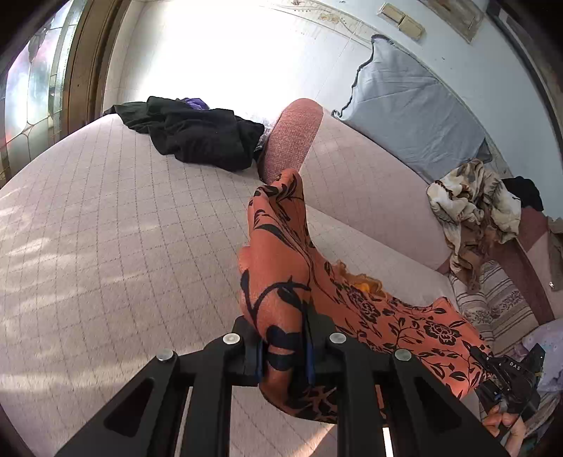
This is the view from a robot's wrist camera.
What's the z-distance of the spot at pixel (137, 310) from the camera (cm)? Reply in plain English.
The range from the camera to the spot at pixel (137, 310) is 19.9 centimeters.
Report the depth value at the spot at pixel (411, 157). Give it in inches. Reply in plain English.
The spot at pixel (411, 157) sits 22.8 inches from the camera.
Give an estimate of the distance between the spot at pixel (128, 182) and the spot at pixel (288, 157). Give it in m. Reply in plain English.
Straight-line distance, the spot at pixel (128, 182) to the spot at pixel (288, 157): 0.370 meters.
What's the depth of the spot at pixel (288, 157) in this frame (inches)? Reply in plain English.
The spot at pixel (288, 157) has a depth from the camera of 20.1 inches.
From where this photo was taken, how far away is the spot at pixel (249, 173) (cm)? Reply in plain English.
The depth of the spot at pixel (249, 173) is 51.0 centimeters.
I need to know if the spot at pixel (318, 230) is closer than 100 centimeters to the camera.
yes
